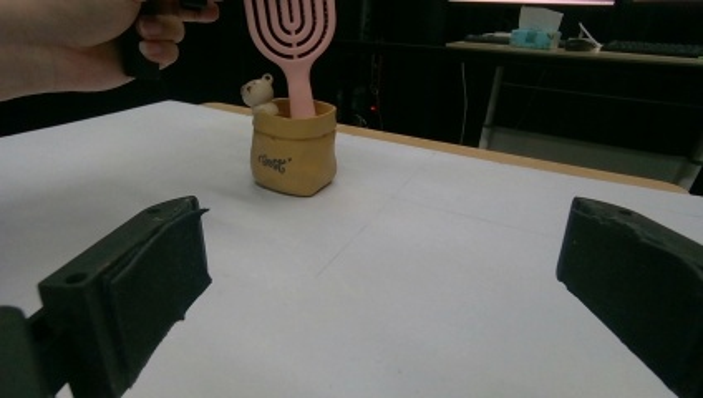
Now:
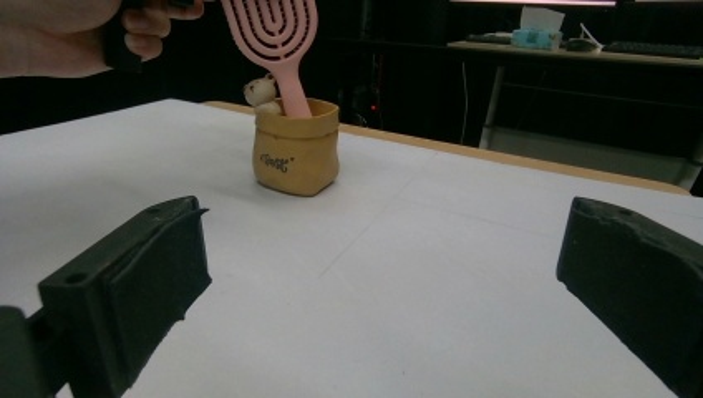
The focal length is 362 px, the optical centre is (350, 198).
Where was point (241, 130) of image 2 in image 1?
[238, 131]
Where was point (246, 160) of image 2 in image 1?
[244, 160]
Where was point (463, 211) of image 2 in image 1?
[460, 211]
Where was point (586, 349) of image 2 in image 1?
[582, 347]
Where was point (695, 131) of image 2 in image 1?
[695, 130]
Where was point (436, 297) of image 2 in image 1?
[433, 297]
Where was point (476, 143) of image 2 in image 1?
[476, 143]
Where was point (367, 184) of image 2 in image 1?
[364, 185]
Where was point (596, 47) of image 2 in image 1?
[594, 46]
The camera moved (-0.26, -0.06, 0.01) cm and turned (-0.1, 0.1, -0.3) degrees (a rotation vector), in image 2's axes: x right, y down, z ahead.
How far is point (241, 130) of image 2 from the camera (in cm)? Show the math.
Match in image 1: (238, 131)
Lens distortion: small
Without the rotation = (238, 131) rotated by (0.1, -0.1, 0.3) degrees = (238, 130)
Parallax in x = 238 - 241 = -3 px, too small to triangulate
Estimated depth: about 51.5 cm
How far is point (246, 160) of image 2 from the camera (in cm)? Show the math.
Match in image 1: (244, 160)
Lens distortion: small
Without the rotation = (244, 160) rotated by (0.1, -0.1, 0.3) degrees = (243, 159)
Parallax in x = 243 - 246 = -3 px, too small to triangulate
Estimated depth: about 41.8 cm
